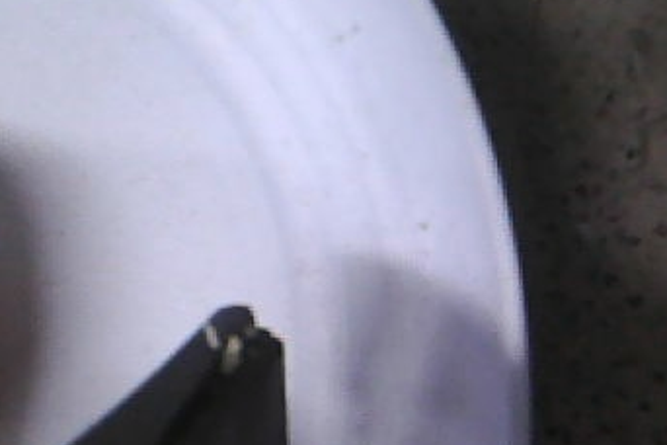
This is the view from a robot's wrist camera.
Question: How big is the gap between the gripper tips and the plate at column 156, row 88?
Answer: 7.7 centimetres

